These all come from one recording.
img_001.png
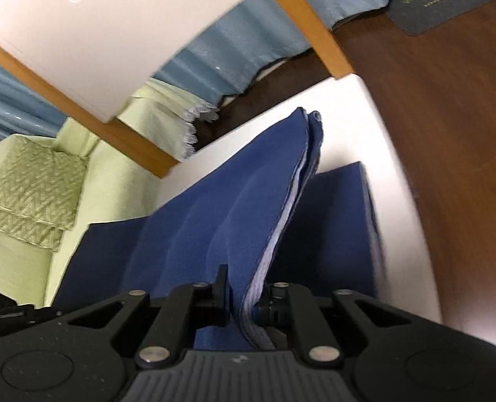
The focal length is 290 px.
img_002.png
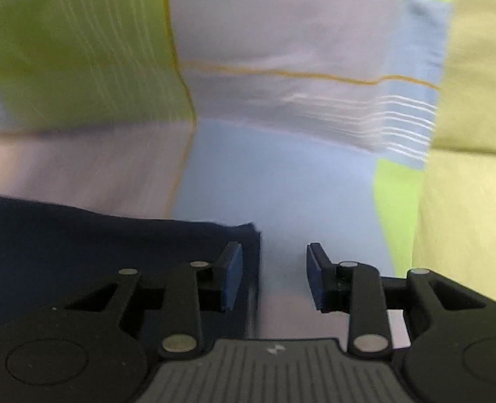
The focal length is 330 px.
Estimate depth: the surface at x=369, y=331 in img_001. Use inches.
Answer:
2.5 inches
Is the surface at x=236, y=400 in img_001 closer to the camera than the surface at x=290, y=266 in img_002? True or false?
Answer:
true
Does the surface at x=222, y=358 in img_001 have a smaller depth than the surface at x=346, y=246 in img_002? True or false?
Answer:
true
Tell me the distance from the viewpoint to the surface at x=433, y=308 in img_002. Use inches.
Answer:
2.5 inches
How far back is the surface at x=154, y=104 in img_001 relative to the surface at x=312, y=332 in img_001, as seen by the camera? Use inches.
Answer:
31.2 inches
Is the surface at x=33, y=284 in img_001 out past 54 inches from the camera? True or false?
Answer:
false
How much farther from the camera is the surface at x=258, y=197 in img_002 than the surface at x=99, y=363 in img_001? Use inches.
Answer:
7.6 inches
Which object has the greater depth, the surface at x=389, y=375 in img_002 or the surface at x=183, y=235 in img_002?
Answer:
the surface at x=183, y=235 in img_002
